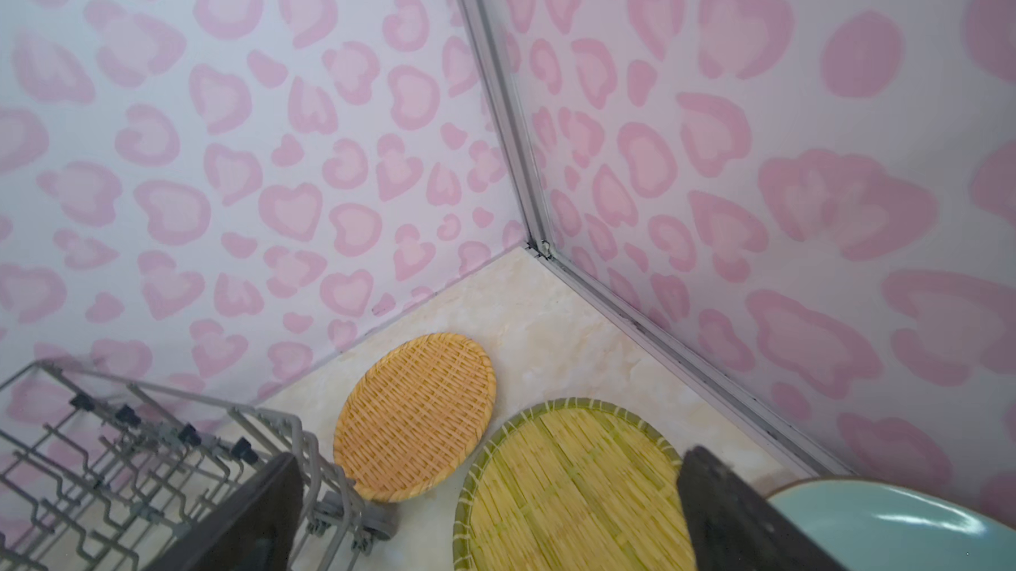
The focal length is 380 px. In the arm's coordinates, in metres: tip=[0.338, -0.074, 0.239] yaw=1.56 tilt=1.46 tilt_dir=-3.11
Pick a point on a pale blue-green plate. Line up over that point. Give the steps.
Pale blue-green plate: at (911, 542)
Where the gripper would land: below the image
Gap right in the image ~ 0.176 m
Gap up in the image ~ 0.040 m
Image right, in the arm's axes = (cos(yaw), sin(yaw)) = (cos(1.56), sin(1.56)) = (0.011, 1.000)
Image up, in the arm's axes = (-sin(yaw), cos(yaw)) = (-1.000, 0.011)
Move = gap right * image right + gap up * image up = 0.176 * (0.011, 1.000) + 0.040 * (-1.000, 0.011) = (-0.038, 0.176) m
Goal = tip + move = (0.338, -0.074) + (-0.038, 0.176) = (0.300, 0.102) m
Distance to move = sqrt((-0.038)**2 + 0.176**2) = 0.180 m
Already lined up (within 0.02 m)? 0.180 >= 0.02, so no
